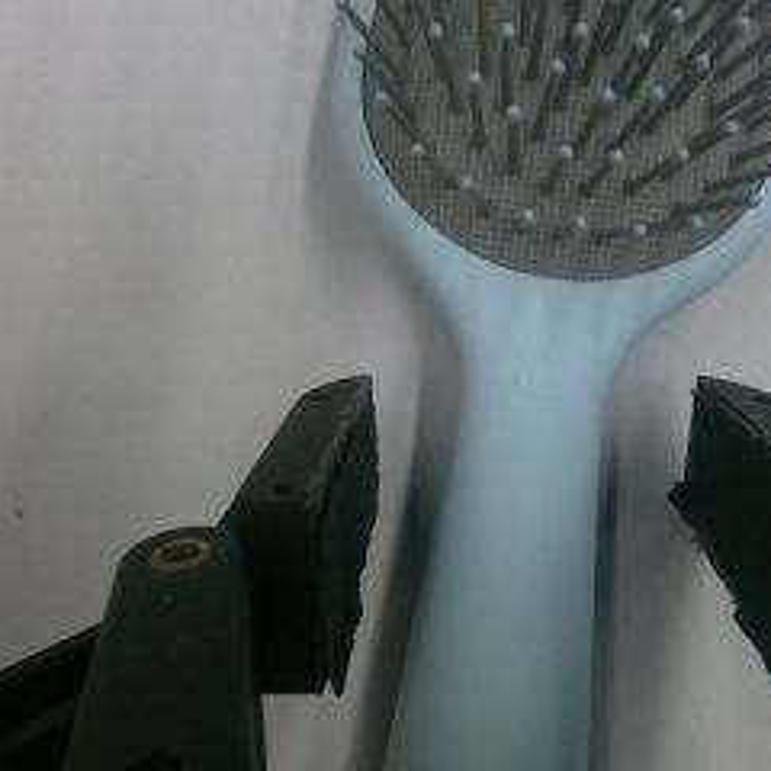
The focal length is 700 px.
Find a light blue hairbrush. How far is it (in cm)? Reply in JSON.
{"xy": [570, 133], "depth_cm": 8.6}
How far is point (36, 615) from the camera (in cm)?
10.6
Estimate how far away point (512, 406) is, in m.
0.094
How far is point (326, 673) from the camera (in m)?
0.070
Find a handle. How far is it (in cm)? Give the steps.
Pixel: (493, 708)
Edge pixels: (433, 558), (593, 568)
Span in pixels = √((593 - 433)² + (568 - 558)²) = 160 px
Actual span ≈ 2.1 cm
Depth = focal length · actual span / span in pixels = 700 · 2.1 / 160 = 9.2 cm
